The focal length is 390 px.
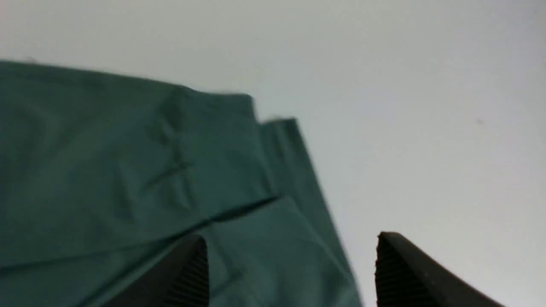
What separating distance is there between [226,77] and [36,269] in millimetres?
185

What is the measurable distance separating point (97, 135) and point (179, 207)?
75 mm

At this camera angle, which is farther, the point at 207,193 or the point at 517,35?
the point at 517,35

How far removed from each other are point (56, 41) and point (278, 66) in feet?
0.560

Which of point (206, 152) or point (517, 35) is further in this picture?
point (517, 35)

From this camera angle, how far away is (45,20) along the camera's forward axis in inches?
11.70

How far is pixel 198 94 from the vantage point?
301mm

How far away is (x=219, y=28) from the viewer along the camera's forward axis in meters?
0.324

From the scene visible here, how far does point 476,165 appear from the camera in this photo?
32.2 cm

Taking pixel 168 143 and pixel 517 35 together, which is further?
pixel 517 35

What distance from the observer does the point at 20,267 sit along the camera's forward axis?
23.8 centimetres

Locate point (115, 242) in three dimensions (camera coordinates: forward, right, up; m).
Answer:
(0.253, -0.107, -0.054)

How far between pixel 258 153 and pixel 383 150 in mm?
102

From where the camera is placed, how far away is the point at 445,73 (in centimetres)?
35.0

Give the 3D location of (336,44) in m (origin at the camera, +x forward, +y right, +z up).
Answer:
(0.340, 0.048, 0.102)

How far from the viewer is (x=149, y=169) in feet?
0.892

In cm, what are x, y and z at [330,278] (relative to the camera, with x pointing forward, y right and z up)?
(27.2, 3.5, -8.3)

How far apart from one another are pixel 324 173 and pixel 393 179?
0.056 meters

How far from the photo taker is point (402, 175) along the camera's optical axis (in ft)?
1.012

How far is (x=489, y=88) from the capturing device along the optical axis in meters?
0.353

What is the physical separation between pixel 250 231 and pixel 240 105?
0.321 feet
